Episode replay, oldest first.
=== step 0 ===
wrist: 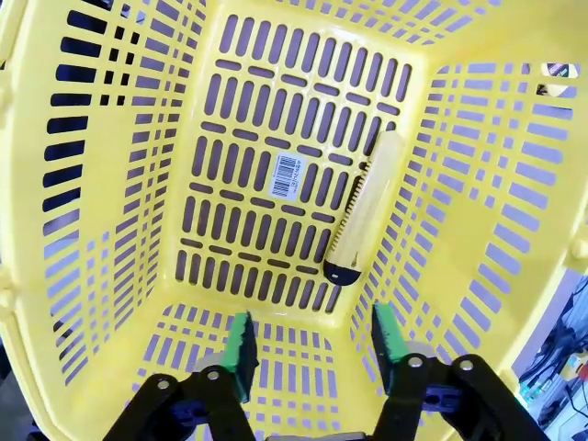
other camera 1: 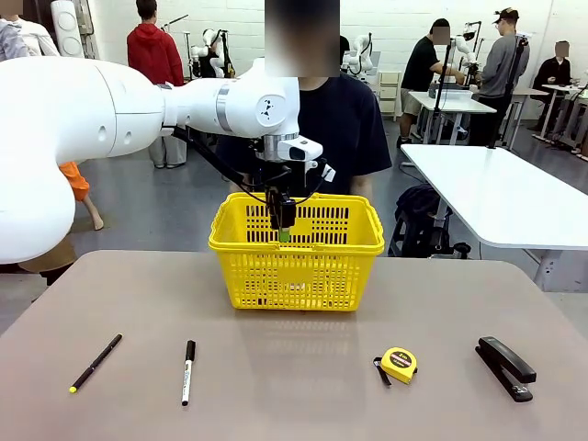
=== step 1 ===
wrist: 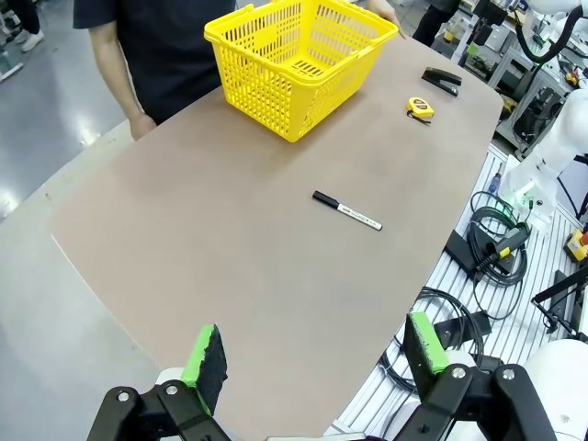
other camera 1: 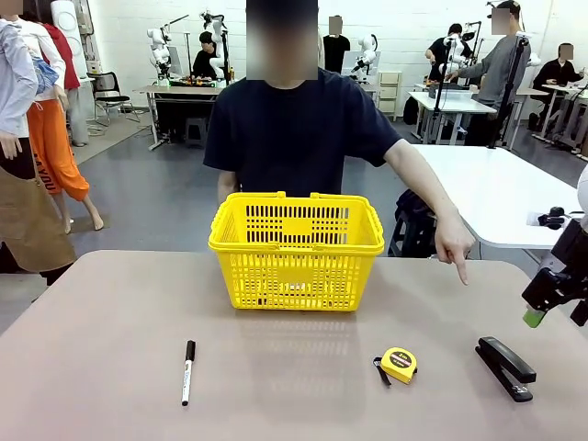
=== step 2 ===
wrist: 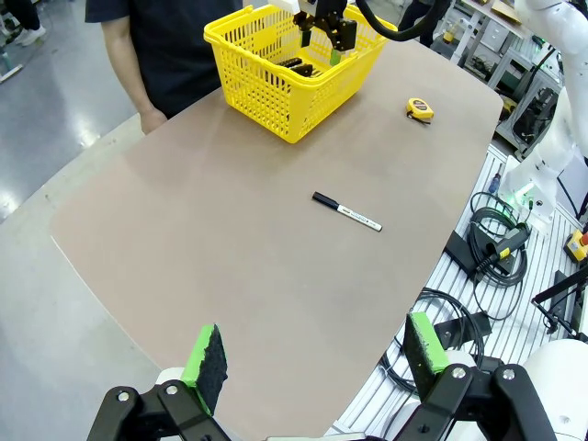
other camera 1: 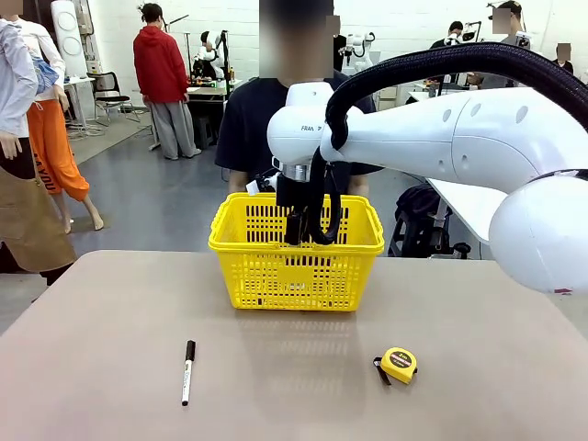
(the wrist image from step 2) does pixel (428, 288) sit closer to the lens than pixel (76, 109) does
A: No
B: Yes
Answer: B: Yes
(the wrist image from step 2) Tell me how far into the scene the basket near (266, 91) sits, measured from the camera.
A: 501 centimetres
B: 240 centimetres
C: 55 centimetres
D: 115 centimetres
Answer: C: 55 centimetres
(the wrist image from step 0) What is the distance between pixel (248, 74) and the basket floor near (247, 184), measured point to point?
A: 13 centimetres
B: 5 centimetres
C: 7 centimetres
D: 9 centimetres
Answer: D: 9 centimetres
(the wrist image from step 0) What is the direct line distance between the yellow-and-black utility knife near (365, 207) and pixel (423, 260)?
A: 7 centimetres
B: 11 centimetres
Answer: A: 7 centimetres
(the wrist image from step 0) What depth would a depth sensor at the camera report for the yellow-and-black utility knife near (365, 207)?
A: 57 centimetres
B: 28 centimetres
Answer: B: 28 centimetres
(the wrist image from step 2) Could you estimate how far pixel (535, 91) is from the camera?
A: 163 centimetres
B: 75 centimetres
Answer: A: 163 centimetres
